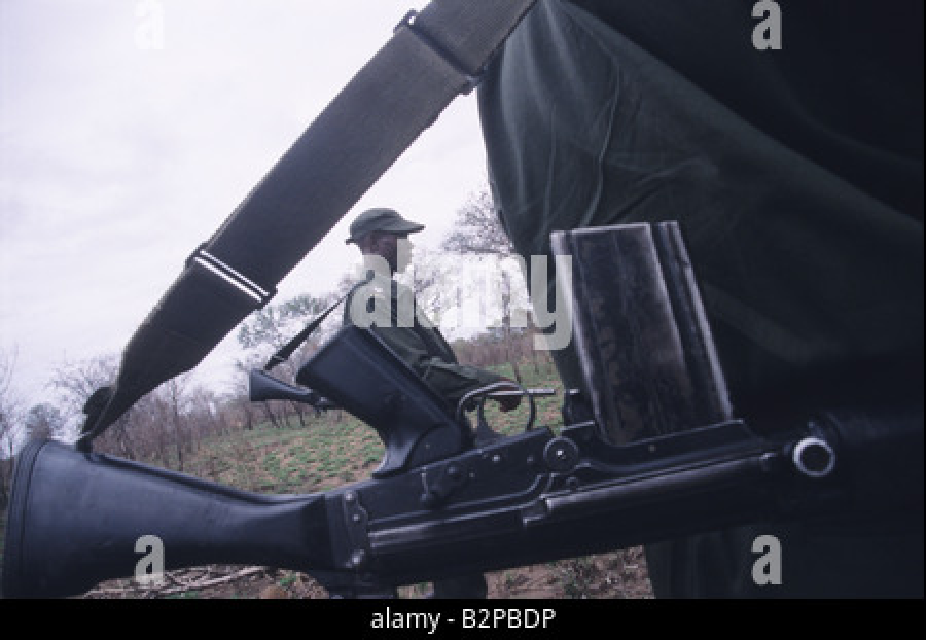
1. Range to the rifle at (459, 466) in cm? Answer in JSON.
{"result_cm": 39.9}
2. Tell me how far into the scene pixel (651, 274) sits, measured from the camera. Give it in cm. Answer in JSON.
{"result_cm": 41.3}
3. Checking: how far is pixel (383, 538) from my camera right now in cm? Answer in JSON.
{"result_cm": 39.5}
4. Tell me if pixel (632, 305) is beyond 55 centimetres from the camera. Answer in JSON.
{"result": false}
5. Estimate depth: pixel (879, 317). Give it in cm. Answer in JSON.
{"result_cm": 35.8}
6. Using depth, how far is the rifle at (459, 466) from pixel (651, 274) in cm? Answer in JSON.
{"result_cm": 20.0}
7. What distance is there between pixel (383, 538) and pixel (632, 305) in cm? Answer in JSON.
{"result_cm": 24.9}
